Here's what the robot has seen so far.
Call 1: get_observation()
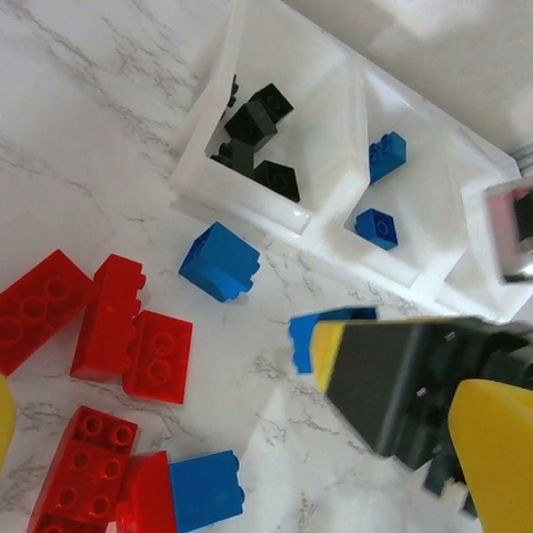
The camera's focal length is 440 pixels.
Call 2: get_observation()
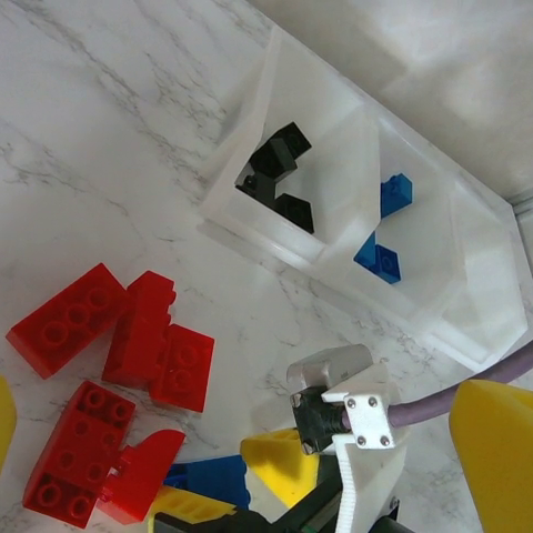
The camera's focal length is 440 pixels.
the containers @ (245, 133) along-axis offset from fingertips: 24.1 cm
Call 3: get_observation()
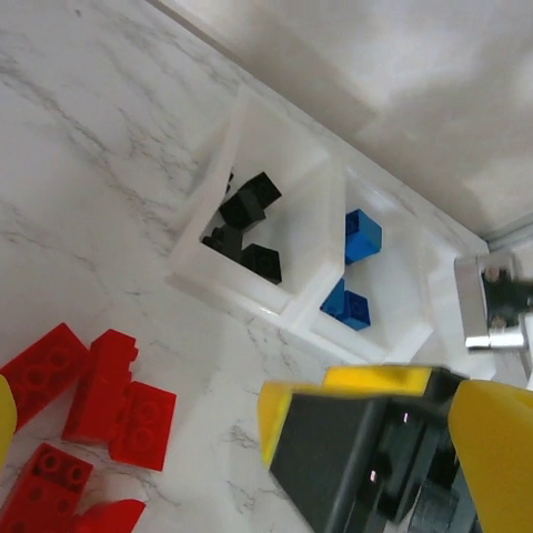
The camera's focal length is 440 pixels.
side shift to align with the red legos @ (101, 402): left by 7.5 cm
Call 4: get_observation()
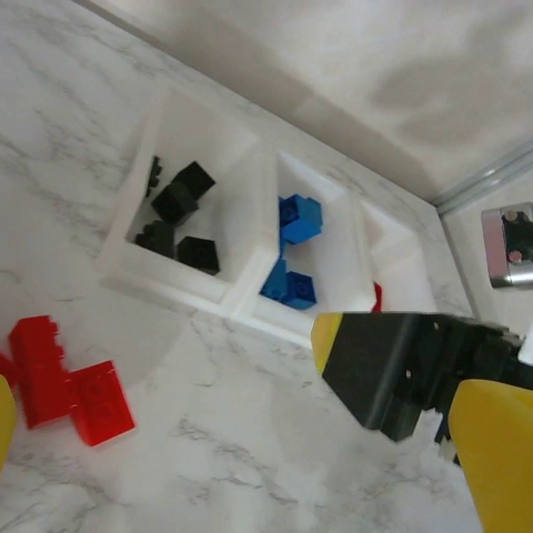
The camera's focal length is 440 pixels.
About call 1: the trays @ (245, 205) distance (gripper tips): 22.0 cm
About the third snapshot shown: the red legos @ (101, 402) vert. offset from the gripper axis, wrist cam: down by 11.8 cm
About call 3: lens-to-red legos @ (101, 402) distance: 24.8 cm
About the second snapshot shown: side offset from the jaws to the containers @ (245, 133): right by 0.8 cm
